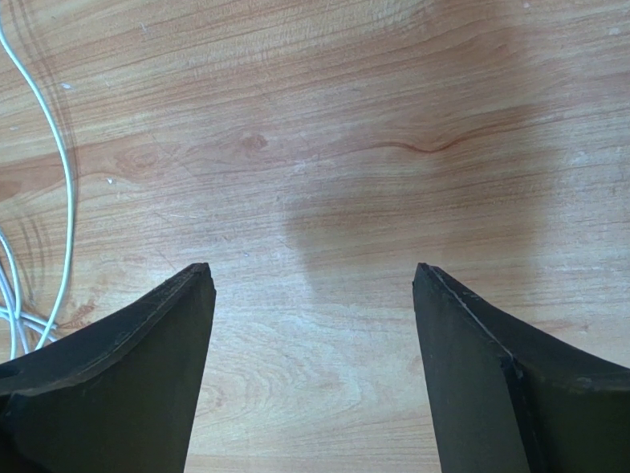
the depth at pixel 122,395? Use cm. 8.2 cm
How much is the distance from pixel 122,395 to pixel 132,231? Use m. 0.131 m
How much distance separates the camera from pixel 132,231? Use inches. 8.0 in
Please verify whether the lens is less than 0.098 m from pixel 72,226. no
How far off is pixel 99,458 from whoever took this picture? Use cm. 7.4 cm
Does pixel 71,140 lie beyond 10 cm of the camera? yes
